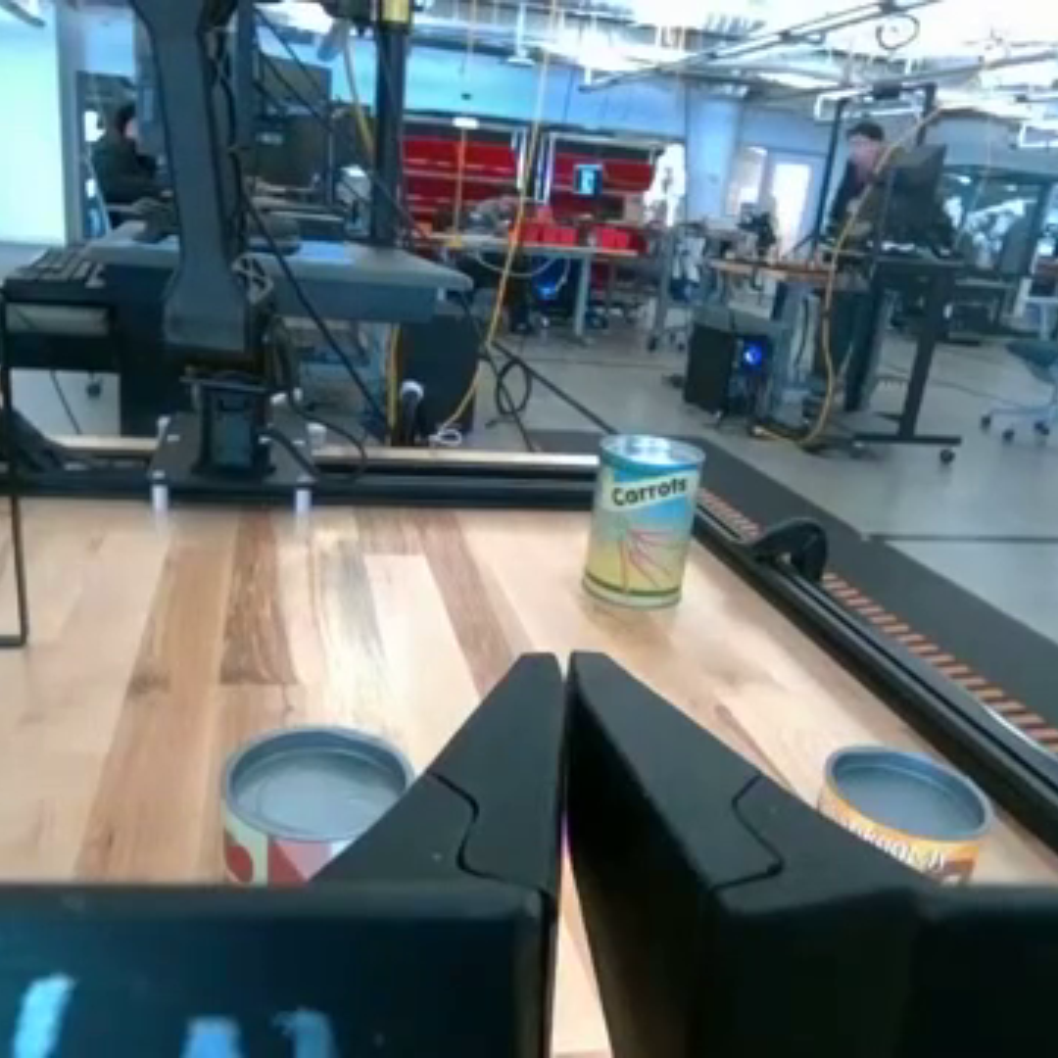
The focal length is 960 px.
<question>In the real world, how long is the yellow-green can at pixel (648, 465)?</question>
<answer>106 mm</answer>
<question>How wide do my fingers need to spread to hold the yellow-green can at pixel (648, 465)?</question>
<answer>60 mm</answer>
